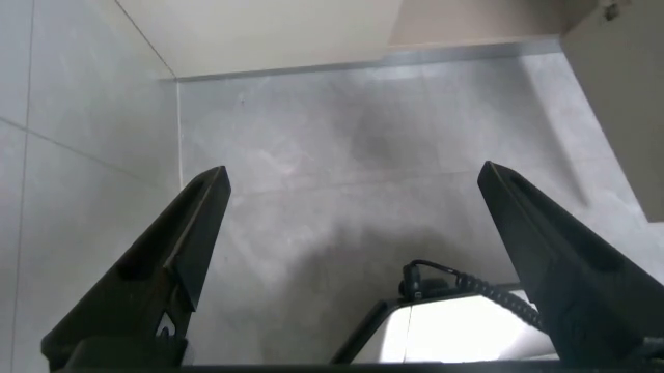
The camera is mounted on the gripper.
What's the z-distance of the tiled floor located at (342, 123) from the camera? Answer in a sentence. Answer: In camera coordinates, the tiled floor located at (342, 123) has a depth of 751 mm.
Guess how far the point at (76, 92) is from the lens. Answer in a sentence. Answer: From the viewpoint of this photo, the point at (76, 92) is 401 mm away.
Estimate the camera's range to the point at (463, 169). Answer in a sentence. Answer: The distance from the camera to the point at (463, 169) is 743 mm.
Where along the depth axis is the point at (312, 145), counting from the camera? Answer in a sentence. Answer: In this image, the depth of the point at (312, 145) is roughly 738 mm.
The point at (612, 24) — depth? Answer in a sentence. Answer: Seen from the camera, the point at (612, 24) lies at a depth of 567 mm.
